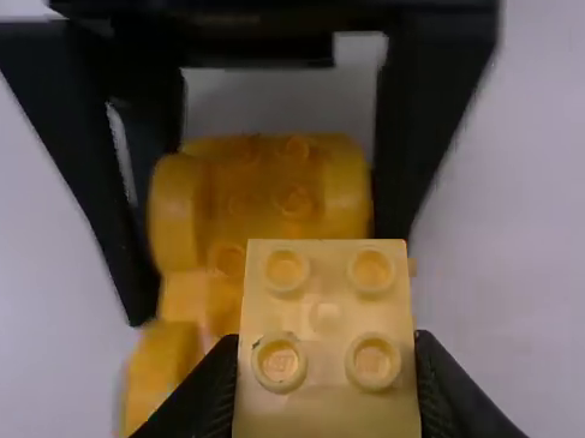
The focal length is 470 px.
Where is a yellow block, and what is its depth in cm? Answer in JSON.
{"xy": [327, 379], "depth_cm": 8.1}
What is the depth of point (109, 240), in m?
0.113
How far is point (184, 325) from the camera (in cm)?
11.2
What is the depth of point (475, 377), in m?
0.127
